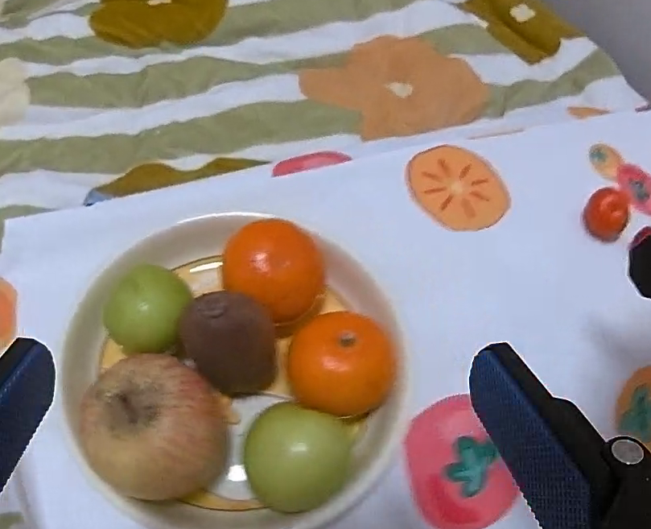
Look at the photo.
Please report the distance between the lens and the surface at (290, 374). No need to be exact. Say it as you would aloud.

twenty-five centimetres

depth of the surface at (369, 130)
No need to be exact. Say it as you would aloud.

sixty-five centimetres

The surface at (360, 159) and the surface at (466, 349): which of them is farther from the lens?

the surface at (360, 159)

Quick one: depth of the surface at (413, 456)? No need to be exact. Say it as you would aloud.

twenty-seven centimetres

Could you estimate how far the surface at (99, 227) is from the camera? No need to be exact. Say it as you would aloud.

thirty-four centimetres

